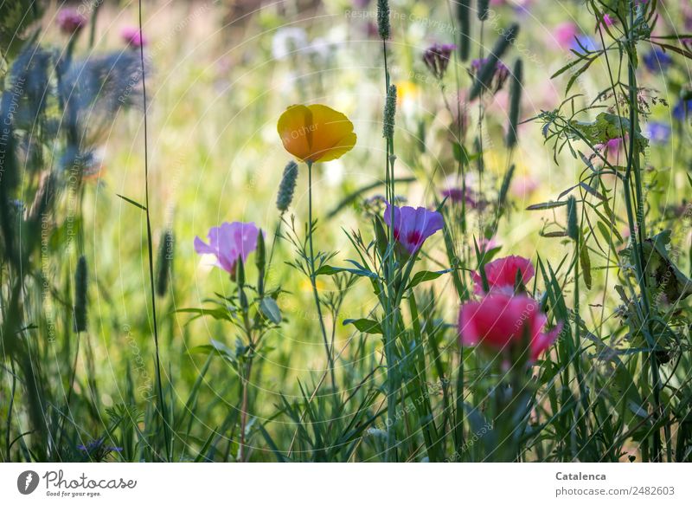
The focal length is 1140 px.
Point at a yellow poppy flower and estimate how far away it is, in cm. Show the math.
Pixel: (316, 132)
Endpoints: (277, 125), (355, 140)
Apparent size = sqrt((355 - 277)**2 + (140 - 125)**2) = 79 px
True size ~ 5.1 cm
Depth = focal length * true size / apparent size = 1140 * 5.1 / 79 = 73.6 cm
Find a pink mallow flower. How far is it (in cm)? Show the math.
Pixel: (505, 324)
Endpoints: (459, 319), (560, 331)
Apparent size = sqrt((560 - 459)**2 + (331 - 319)**2) = 102 px
True size ~ 5.4 cm
Depth = focal length * true size / apparent size = 1140 * 5.4 / 102 = 60.4 cm
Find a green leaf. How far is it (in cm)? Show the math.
Pixel: (340, 269)
Endpoints: (317, 269), (376, 274)
Apparent size = sqrt((376 - 317)**2 + (274 - 269)**2) = 59 px
True size ~ 3.6 cm
Depth = focal length * true size / apparent size = 1140 * 3.6 / 59 = 69.6 cm
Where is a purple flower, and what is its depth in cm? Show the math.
Pixel: (229, 243)
Endpoints: (197, 253), (259, 233)
Apparent size = sqrt((259 - 197)**2 + (253 - 233)**2) = 65 px
True size ~ 4.4 cm
Depth = focal length * true size / apparent size = 1140 * 4.4 / 65 = 77.2 cm
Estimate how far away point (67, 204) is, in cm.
87.8
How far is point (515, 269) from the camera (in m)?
0.716
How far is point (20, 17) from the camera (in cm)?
79.9
